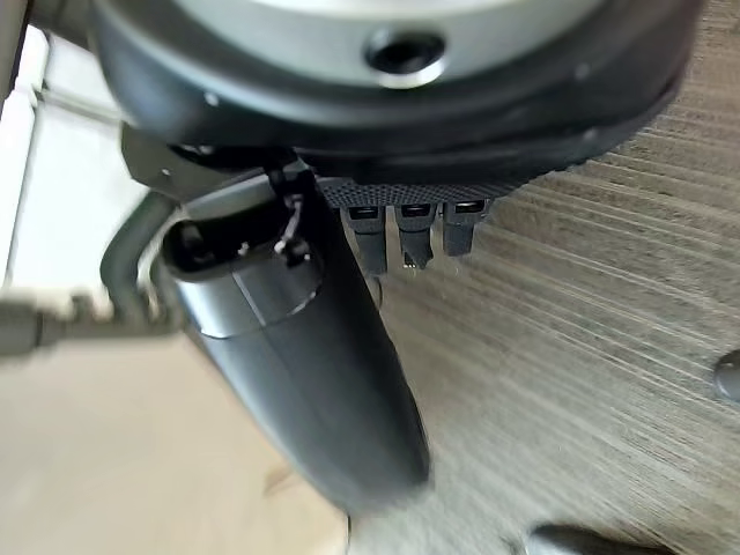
From the look of it, pixel (x=213, y=310) is 2.6 inches from the camera.
From the camera's viewpoint, the closer of pixel (x=481, y=286) and pixel (x=259, y=287) is pixel (x=259, y=287).
The distance from the camera to pixel (x=253, y=389) is 3.0 inches.
The vector from pixel (x=549, y=399) to pixel (x=648, y=285) has a length of 9.0 inches.
Of pixel (x=275, y=331) and pixel (x=549, y=399), the one in front from the camera's view is pixel (x=275, y=331).
The real-world distance between pixel (x=259, y=287) and pixel (x=213, y=310) is approximately 0.4 inches.
